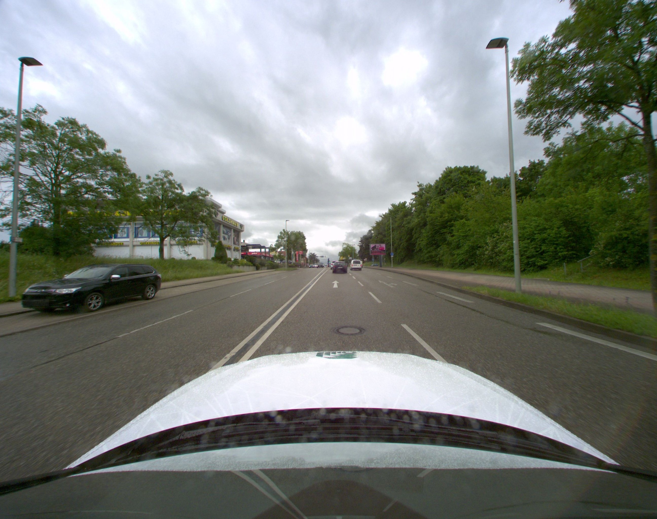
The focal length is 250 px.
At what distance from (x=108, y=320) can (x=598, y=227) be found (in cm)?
2472

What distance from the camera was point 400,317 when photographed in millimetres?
6726

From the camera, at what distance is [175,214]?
2794cm

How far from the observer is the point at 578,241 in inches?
639

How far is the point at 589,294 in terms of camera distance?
873cm

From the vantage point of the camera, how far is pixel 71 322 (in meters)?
7.27

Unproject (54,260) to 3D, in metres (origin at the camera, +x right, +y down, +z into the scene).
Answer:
(-18.29, 0.15, 16.13)

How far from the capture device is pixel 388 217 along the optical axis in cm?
5949

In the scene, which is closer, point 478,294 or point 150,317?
point 150,317

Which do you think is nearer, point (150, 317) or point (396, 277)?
point (150, 317)

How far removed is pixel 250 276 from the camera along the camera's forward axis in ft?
95.4

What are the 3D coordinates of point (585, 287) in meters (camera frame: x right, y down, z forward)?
(10.54, 1.22, 10.28)

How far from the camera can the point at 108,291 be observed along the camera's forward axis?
9.34 m

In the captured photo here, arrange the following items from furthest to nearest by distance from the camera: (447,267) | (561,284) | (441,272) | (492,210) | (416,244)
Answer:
(416,244) > (447,267) > (441,272) > (492,210) > (561,284)

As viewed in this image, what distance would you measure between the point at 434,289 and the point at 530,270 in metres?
10.6

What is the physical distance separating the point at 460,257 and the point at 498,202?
23.3 feet

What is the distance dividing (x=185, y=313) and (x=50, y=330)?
10.1 ft

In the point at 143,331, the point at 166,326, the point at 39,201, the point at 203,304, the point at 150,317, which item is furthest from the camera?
the point at 39,201

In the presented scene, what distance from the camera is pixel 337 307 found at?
8.07 m

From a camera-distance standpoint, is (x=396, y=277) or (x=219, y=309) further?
(x=396, y=277)

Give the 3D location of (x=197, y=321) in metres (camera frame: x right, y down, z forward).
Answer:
(-3.71, 1.70, 6.71)

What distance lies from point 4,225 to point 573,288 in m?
31.1

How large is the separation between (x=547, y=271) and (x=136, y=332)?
72.6 ft
